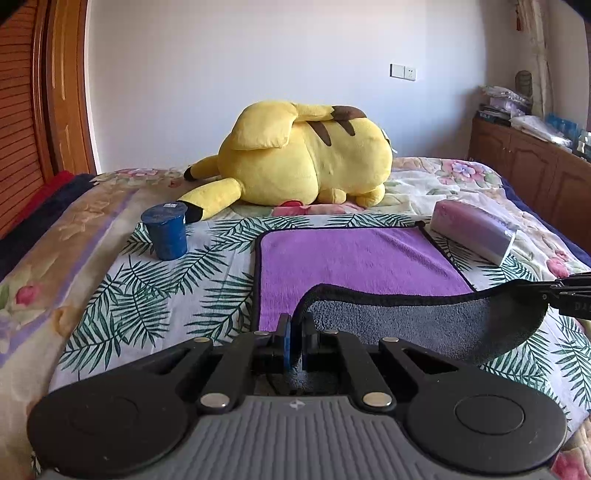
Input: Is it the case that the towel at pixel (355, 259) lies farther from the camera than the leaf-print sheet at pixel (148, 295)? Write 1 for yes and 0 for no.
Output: 1
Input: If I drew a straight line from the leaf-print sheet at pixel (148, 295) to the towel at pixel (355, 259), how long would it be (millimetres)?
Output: My estimate is 259 millimetres.
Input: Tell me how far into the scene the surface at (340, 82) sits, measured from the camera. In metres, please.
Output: The camera is 1.241 metres from the surface at (340, 82).
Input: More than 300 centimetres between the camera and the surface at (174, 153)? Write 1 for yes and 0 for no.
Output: 0
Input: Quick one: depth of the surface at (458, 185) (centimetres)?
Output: The surface at (458, 185) sits about 71.5 centimetres away.
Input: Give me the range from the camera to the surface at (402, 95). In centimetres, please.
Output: I'd say 128.3 centimetres.
